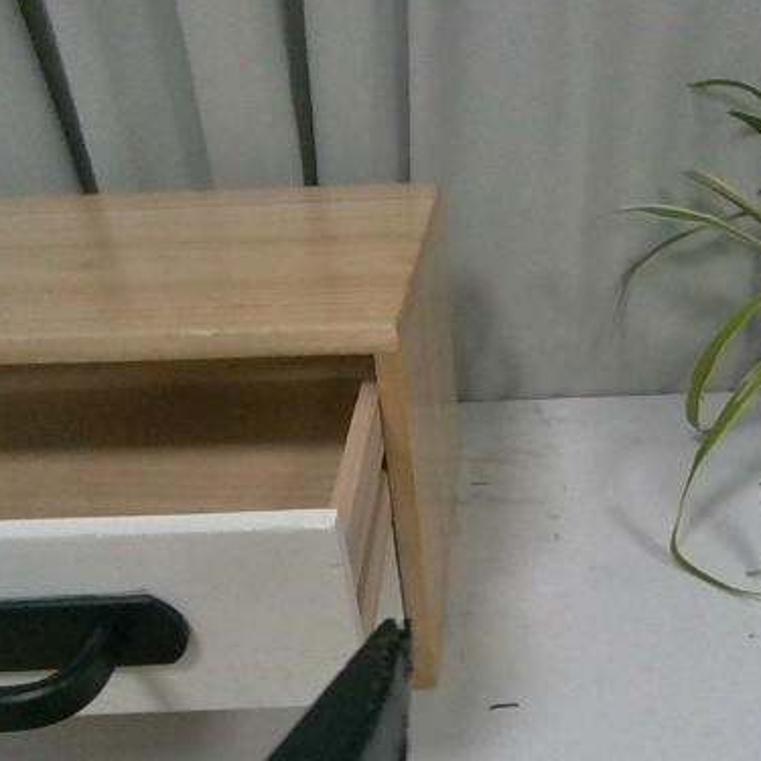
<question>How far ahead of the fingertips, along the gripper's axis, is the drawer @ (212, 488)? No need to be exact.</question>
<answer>Estimated 24 centimeters.</answer>
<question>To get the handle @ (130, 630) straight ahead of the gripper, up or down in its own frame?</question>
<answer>In gripper coordinates, pointing straight at the handle @ (130, 630) requires the gripper to move down.</answer>
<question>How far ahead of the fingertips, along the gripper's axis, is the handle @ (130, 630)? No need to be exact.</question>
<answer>Estimated 11 centimeters.</answer>
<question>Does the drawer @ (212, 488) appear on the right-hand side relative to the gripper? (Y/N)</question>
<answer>N</answer>
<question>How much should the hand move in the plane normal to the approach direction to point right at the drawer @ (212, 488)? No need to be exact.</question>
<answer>Move 14 centimeters to the left and 14 centimeters down.</answer>
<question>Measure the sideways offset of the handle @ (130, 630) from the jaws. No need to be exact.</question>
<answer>Around 12 centimeters to the left.</answer>
